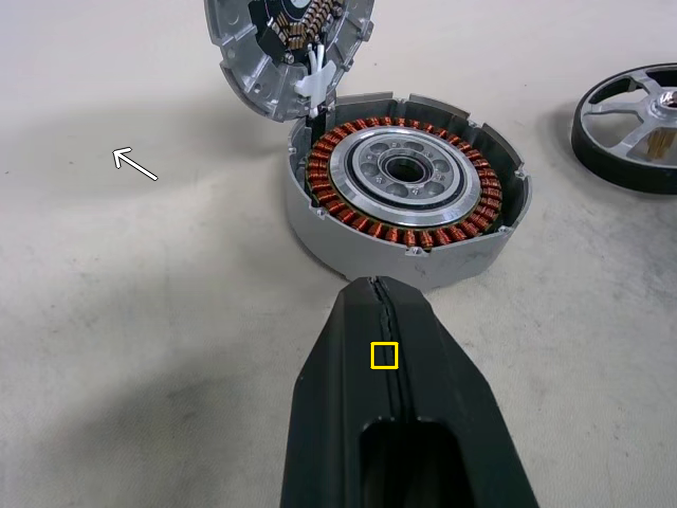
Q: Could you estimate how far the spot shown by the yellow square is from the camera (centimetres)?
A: roughly 6.7 cm
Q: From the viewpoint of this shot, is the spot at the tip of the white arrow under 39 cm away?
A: yes
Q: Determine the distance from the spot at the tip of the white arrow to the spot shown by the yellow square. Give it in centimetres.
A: roughly 17.2 cm
